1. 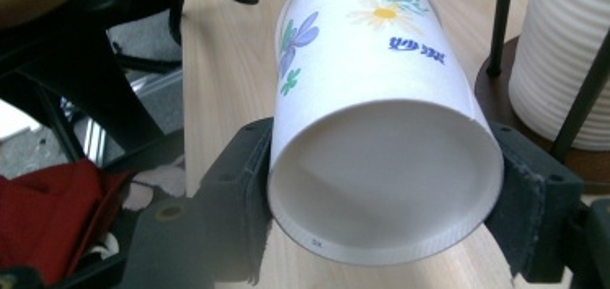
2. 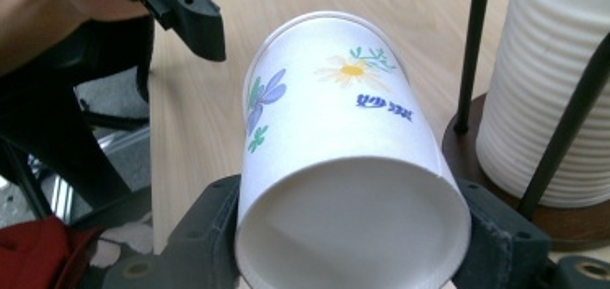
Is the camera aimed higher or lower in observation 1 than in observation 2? Lower.
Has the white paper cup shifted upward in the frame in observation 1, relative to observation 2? Yes.
